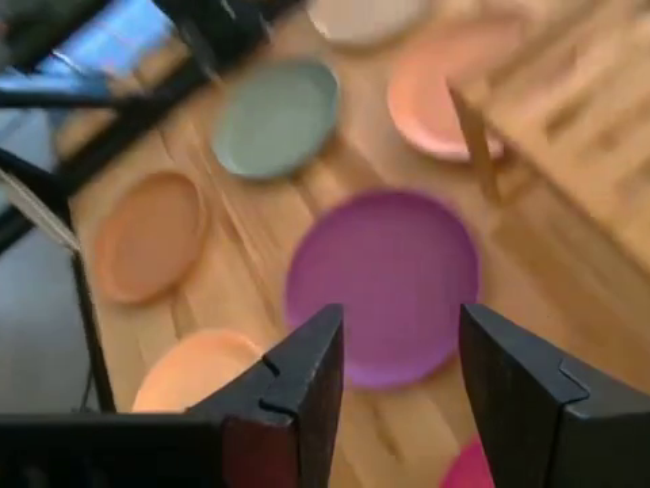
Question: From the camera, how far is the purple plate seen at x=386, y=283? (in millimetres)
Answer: Roughly 434 mm

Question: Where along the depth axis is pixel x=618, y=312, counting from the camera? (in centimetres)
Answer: Roughly 33.5 cm

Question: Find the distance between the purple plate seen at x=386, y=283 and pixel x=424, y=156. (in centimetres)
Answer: Roughly 14.8 cm

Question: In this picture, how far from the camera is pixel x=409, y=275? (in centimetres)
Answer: Roughly 42.5 cm

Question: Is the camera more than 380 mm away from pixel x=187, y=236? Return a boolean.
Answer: True

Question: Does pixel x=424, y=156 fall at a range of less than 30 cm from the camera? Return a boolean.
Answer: False

